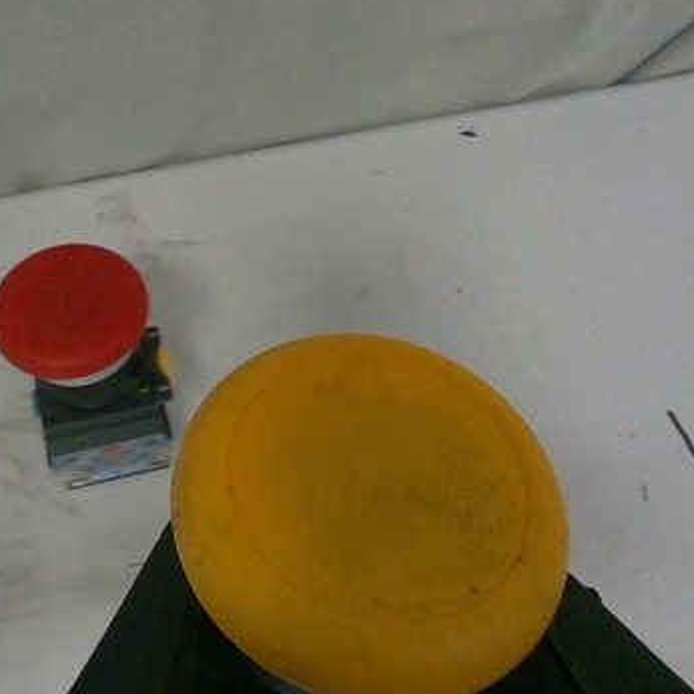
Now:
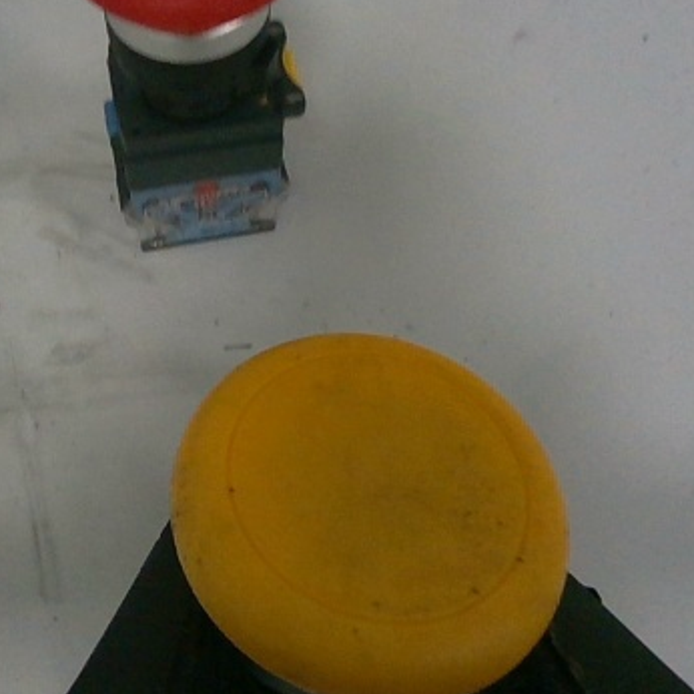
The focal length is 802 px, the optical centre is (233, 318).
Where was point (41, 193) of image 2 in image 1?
out of view
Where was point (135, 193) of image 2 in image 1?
[56, 457]
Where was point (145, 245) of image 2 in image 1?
[69, 485]
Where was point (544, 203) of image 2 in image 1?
hidden
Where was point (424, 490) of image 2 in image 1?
on the gripper
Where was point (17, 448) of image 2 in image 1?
out of view
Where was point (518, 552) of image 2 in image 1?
on the gripper
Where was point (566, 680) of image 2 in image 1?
on the gripper
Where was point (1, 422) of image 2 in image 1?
out of view
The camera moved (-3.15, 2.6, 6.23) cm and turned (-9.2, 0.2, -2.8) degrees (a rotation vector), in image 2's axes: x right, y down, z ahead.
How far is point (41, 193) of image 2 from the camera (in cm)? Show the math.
Same point in image 1: out of view, so can't triangulate
Depth ≈ 19.4 cm
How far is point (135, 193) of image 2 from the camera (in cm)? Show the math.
Same point in image 1: (56, 457)
Lens distortion: small
Corrected for the turn = (56, 457) rotated by (9.2, -0.2, 2.8) degrees = (52, 318)
Disparity in y = 318 - 193 = 125 px
Pixels from centre = 318 - 318 = 0 px
Depth = (focal length * move down - pixels from centre * move ahead) / disparity = (802 * 2.6 - 0 * 6.23) / 125 = (2085.2 - 0) / 125 = 2085.2 / 125 = 16.7 cm
